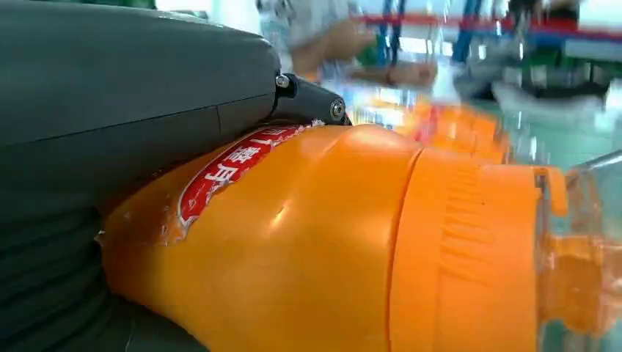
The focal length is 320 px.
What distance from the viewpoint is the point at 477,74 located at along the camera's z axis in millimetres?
689
